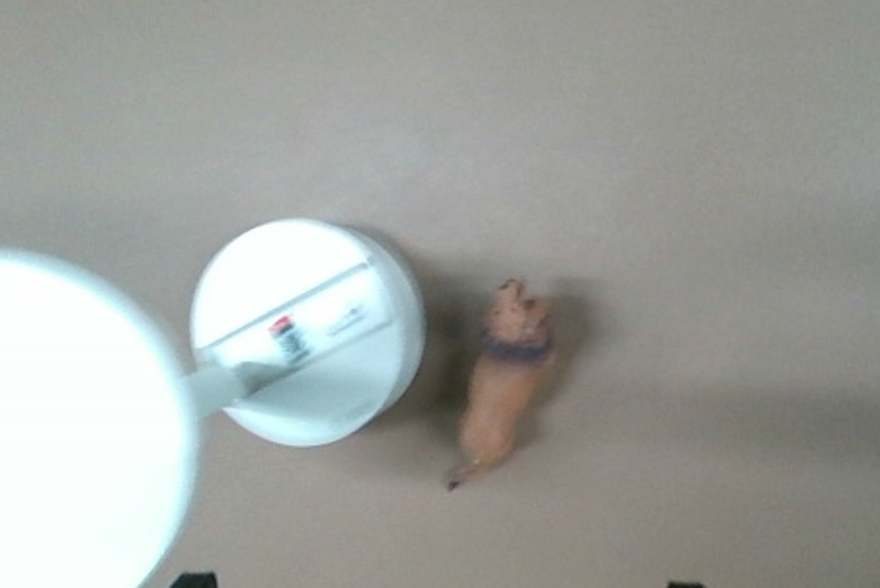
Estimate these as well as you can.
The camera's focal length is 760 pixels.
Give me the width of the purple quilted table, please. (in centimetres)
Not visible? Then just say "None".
None

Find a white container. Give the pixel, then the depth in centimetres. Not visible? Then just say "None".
<311, 331>, 39.6 cm

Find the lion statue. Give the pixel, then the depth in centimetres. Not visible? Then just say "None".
<504, 385>, 34.4 cm

